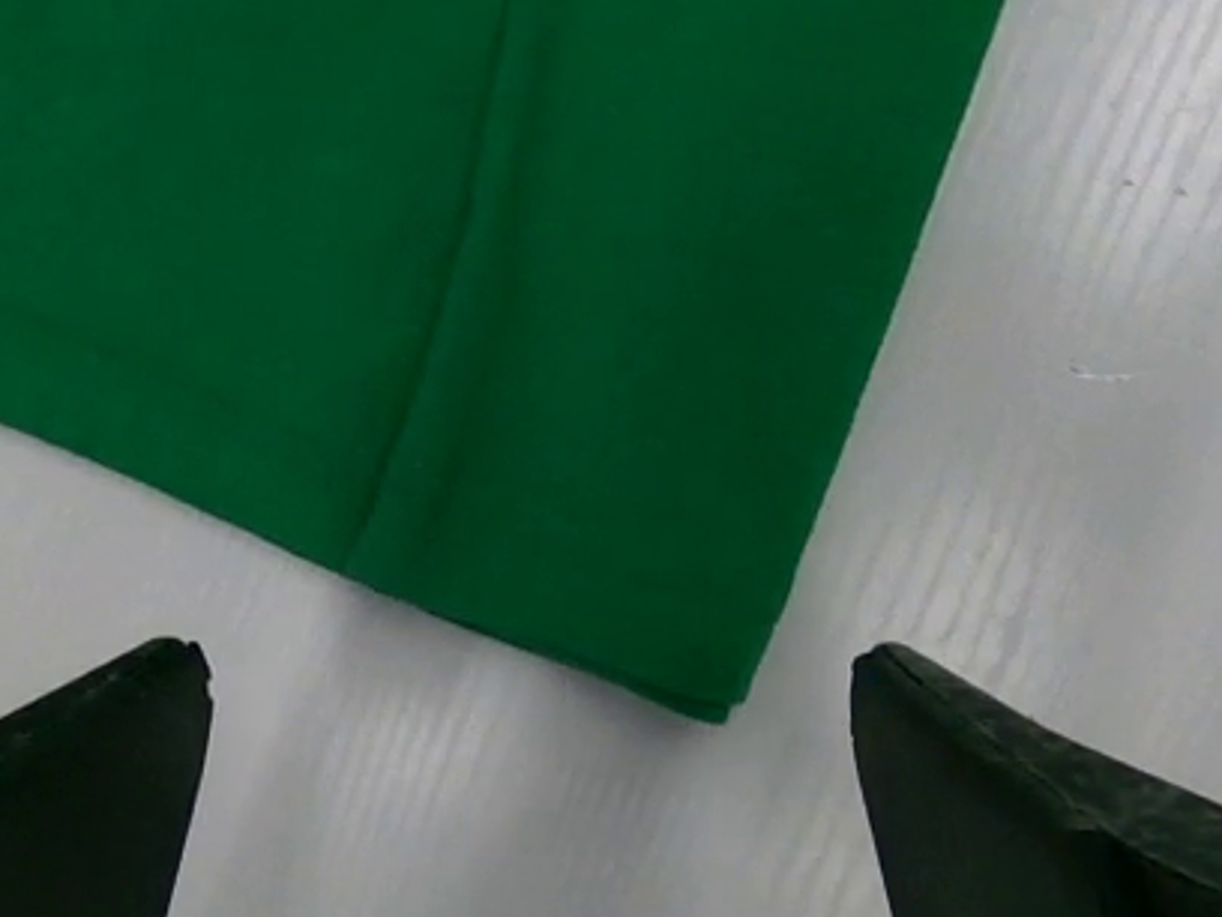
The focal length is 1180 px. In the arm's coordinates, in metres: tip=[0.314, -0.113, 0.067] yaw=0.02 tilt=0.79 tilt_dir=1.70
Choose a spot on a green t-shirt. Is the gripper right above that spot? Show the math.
Green t-shirt: pixel (429, 184)
Spot straight below the gripper: (572, 601)
Offset right in the image ≈ -0.024 m
Offset up in the image ≈ 0.069 m
Image right, in the arm's axes = (cos(yaw), sin(yaw)) = (cos(0.02), sin(0.02)) = (1.000, 0.020)
Image up, in the arm's axes = (-sin(yaw), cos(yaw)) = (-0.020, 1.000)
Move = offset right × image right + offset up × image up = -0.024 × (1.000, 0.020) + 0.069 × (-0.020, 1.000) = (-0.025, 0.069) m
Goal = tip + move = (0.314, -0.113) + (-0.025, 0.069) = (0.289, -0.044) m
Length of the move = √((-0.025)² + 0.069²) = 0.073 m
Lined up (within 0.02 m)? 0.073 ≥ 0.02, so no
